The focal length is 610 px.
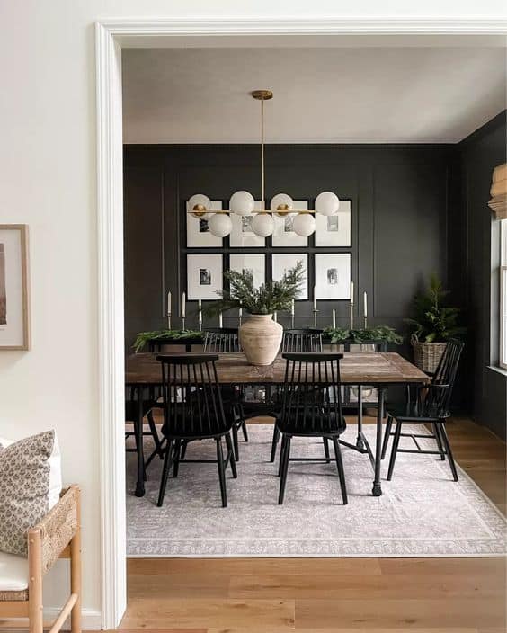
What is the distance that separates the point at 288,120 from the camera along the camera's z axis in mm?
5418

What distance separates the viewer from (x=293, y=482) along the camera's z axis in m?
4.15

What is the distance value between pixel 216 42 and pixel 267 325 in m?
2.17

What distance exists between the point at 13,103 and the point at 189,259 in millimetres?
4121

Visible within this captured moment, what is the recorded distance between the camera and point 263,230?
15.6 ft

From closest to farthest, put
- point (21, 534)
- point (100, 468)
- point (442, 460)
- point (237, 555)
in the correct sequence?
point (21, 534) → point (100, 468) → point (237, 555) → point (442, 460)

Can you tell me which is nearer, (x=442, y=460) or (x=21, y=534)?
(x=21, y=534)

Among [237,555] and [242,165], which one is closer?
[237,555]

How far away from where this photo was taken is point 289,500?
384 centimetres

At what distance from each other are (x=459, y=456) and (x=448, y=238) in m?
2.53

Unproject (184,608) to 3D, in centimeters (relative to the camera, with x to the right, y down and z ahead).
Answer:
(-30, 126, 265)

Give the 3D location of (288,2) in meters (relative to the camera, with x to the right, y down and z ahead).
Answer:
(0.13, -1.21, 2.36)

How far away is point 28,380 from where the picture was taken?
8.05 feet

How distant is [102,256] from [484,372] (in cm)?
440

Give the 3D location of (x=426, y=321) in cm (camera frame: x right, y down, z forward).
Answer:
(174, 5, 618)

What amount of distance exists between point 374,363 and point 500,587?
6.32 feet

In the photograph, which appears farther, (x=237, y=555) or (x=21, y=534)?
(x=237, y=555)

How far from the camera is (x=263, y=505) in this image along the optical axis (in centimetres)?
376

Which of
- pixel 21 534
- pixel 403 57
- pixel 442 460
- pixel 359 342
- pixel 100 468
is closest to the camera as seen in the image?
pixel 21 534

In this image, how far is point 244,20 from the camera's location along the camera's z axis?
2350 millimetres

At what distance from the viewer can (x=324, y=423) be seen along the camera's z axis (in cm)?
383

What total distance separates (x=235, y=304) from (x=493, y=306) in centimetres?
271

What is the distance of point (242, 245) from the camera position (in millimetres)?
6469
